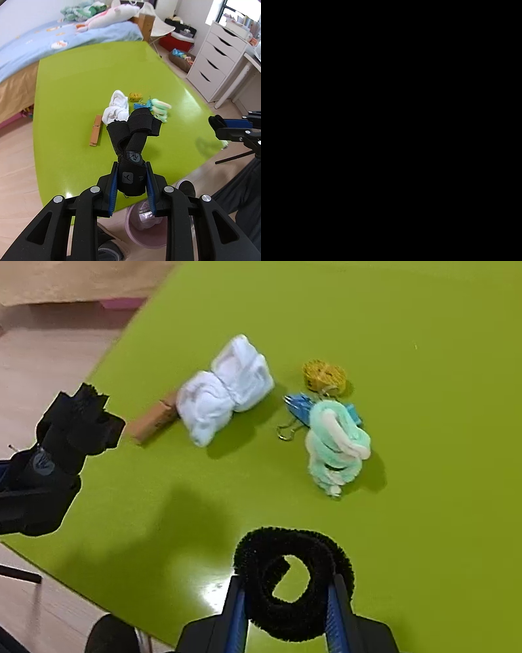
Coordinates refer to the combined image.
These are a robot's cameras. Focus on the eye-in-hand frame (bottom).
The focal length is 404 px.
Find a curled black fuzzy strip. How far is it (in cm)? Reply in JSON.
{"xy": [292, 612], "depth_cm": 12.6}
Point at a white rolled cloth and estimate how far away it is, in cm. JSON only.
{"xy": [224, 387], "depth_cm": 24.9}
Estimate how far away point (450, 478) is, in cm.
22.7
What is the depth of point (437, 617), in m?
0.193
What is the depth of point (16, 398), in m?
1.013
